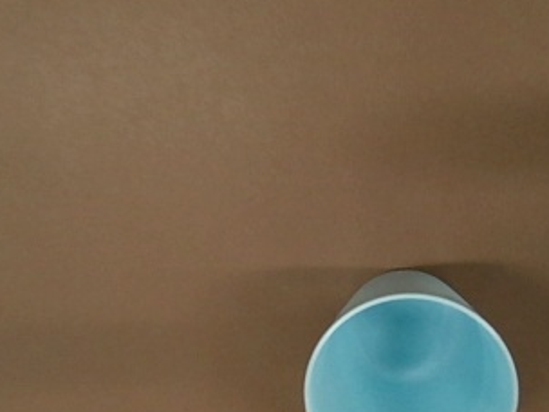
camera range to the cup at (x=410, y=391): 314 mm.
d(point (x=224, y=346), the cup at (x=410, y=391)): 90 mm.
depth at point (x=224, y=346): 332 mm.
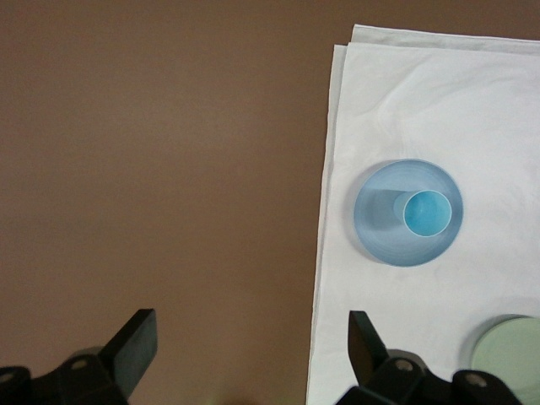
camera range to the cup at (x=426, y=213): 565 mm.
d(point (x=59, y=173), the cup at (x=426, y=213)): 686 mm.
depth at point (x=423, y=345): 634 mm.
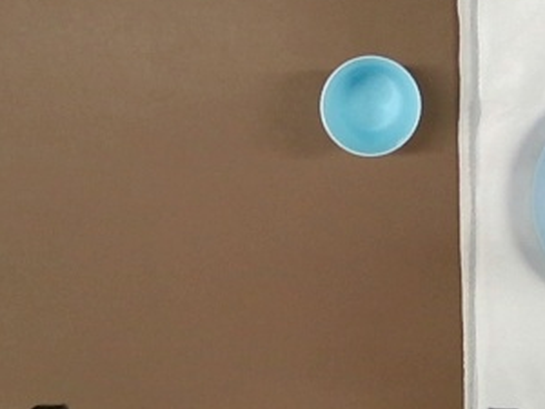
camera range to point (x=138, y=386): 676 mm.
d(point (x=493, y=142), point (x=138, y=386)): 395 mm.
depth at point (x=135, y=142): 641 mm.
